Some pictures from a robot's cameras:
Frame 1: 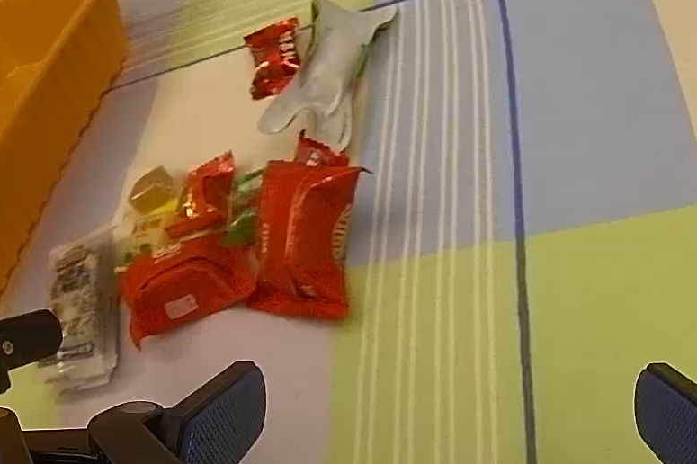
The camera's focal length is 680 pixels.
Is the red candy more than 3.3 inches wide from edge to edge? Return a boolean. false
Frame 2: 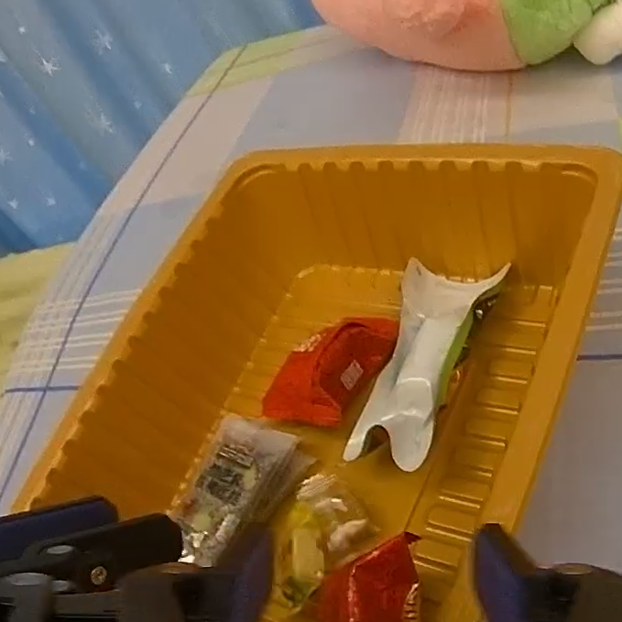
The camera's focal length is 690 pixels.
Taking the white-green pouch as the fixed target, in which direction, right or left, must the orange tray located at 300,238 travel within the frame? right
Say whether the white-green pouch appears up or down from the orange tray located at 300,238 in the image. down
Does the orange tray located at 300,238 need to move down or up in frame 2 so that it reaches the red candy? down
